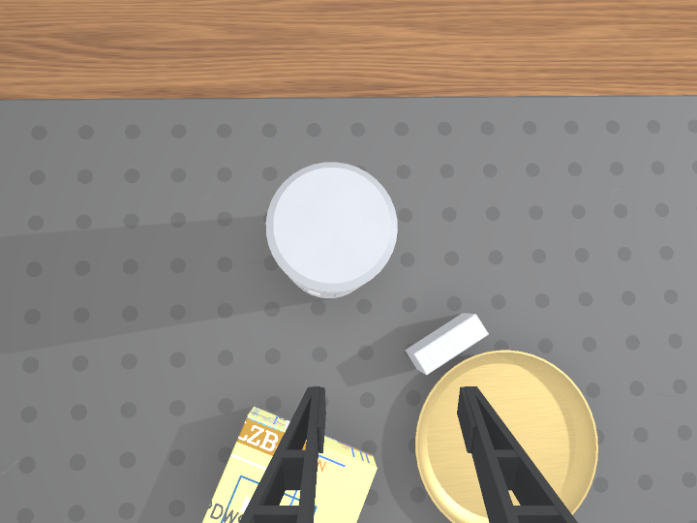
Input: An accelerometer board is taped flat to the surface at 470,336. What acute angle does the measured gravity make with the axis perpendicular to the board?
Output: Approx. 0 deg
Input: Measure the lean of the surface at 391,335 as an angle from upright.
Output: Approx. 90 deg
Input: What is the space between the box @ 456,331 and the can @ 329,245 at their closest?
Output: Approx. 2.3 inches
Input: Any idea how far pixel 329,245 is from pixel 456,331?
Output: Approx. 5.2 inches
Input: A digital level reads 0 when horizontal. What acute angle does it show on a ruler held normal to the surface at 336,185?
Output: Approx. 90 deg
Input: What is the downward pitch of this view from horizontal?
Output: Approx. 83 deg
